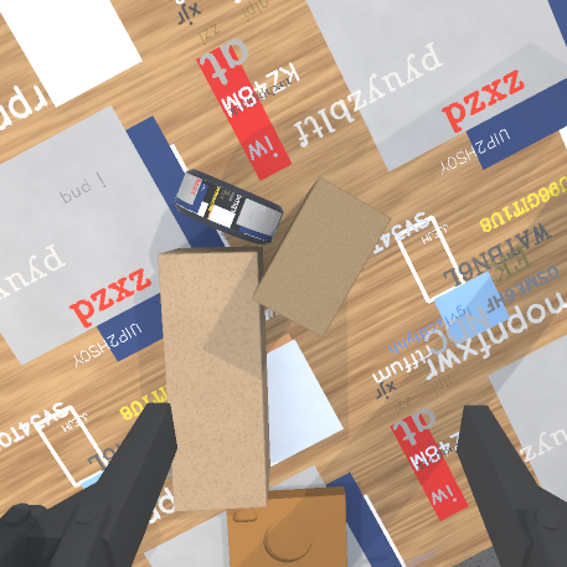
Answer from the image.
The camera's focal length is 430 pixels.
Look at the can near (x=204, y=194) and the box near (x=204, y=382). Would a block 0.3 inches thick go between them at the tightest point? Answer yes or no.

no

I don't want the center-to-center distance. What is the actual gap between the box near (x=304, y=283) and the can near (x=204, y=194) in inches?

0.3

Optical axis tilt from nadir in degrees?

9

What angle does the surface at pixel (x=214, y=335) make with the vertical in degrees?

90

